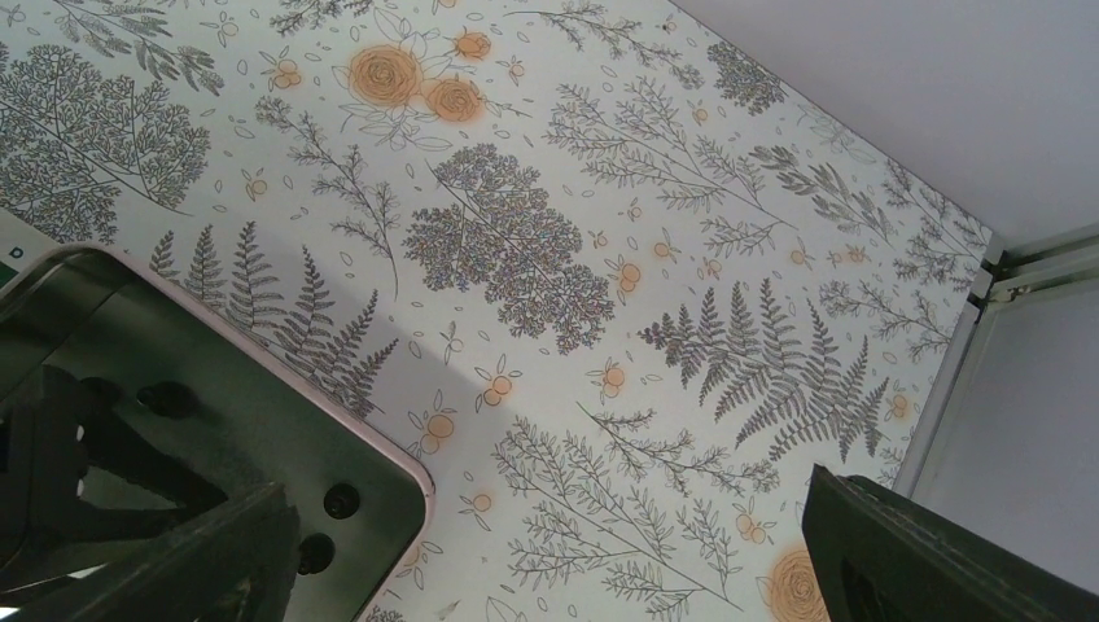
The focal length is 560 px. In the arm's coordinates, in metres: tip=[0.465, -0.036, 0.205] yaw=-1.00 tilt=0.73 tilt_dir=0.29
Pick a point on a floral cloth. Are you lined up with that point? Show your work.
Floral cloth: pixel (582, 258)
Spot straight below the gripper: (475, 478)
Gap right in the image ≈ 0.055 m
Gap up in the image ≈ 0.118 m
Image right, in the arm's axes = (cos(yaw), sin(yaw)) = (cos(-1.00), sin(-1.00)) = (0.540, -0.841)
Image up, in the arm's axes = (-sin(yaw), cos(yaw)) = (0.841, 0.540)
Move = gap right * image right + gap up * image up = 0.055 * (0.540, -0.841) + 0.118 * (0.841, 0.540) = (0.129, 0.017) m
Target = tip + move = (0.465, -0.036) + (0.129, 0.017) = (0.594, -0.019) m
Length of the move = sqrt(0.129^2 + 0.017^2) = 0.130 m
Lined up (within 0.02 m)? 0.130 >= 0.02, so no
